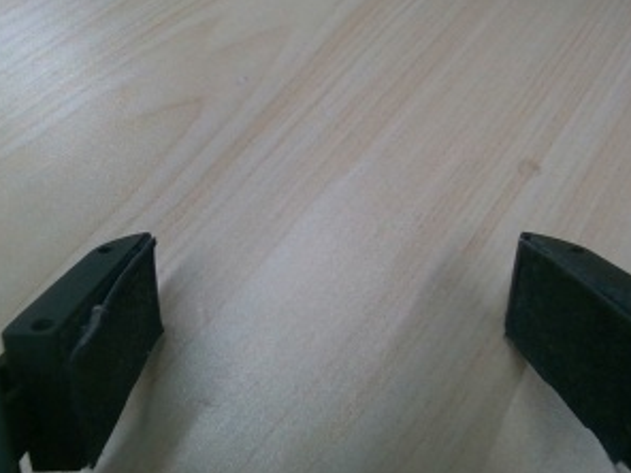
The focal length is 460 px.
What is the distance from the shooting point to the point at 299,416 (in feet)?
0.32

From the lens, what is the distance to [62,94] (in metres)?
0.14

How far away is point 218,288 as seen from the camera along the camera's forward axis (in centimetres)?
11.0

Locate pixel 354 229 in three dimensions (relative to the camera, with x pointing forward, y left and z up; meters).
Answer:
(0.119, -0.010, 0.002)

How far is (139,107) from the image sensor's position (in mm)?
135

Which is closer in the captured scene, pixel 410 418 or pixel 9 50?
pixel 410 418

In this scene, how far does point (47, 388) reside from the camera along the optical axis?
0.06m

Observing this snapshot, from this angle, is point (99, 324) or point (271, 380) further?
point (271, 380)

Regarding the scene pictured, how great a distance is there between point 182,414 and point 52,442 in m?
0.04

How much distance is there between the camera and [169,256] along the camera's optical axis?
113mm

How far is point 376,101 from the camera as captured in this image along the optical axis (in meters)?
0.14

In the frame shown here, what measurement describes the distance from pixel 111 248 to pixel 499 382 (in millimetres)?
85

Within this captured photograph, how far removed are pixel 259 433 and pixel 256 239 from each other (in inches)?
1.78

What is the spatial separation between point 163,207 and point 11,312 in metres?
0.04

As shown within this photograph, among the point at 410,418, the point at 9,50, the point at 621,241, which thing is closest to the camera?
the point at 410,418

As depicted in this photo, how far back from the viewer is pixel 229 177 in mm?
125

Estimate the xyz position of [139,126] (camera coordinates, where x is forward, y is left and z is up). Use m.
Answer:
(0.131, 0.051, 0.032)

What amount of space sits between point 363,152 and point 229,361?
67mm

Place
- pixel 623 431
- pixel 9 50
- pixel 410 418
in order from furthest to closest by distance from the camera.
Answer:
pixel 9 50 → pixel 410 418 → pixel 623 431

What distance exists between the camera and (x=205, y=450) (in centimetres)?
9.3

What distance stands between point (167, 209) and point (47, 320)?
0.06 meters

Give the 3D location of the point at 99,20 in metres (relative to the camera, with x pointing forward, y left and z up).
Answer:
(0.152, 0.074, 0.074)
